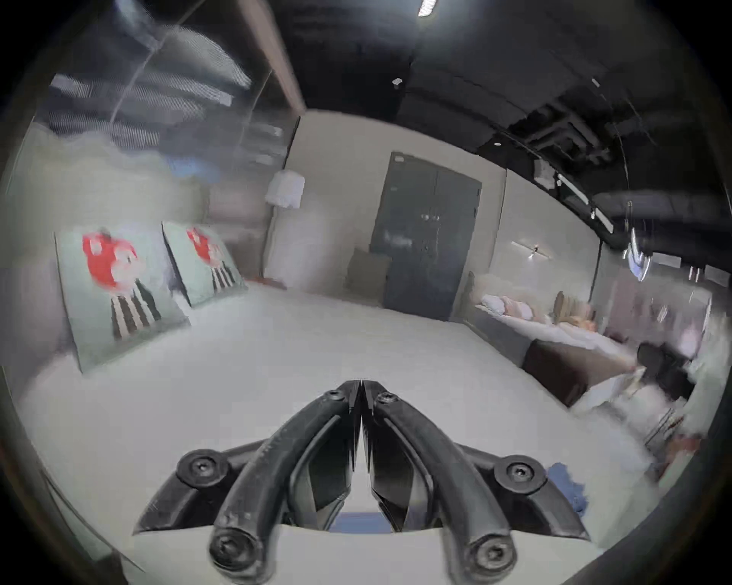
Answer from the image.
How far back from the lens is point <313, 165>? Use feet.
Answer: ~8.3ft
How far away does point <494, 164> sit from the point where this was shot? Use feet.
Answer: ~8.9ft
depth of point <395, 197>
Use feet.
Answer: ~8.9ft
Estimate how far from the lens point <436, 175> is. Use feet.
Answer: ~8.8ft
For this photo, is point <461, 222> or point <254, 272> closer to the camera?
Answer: point <254, 272>
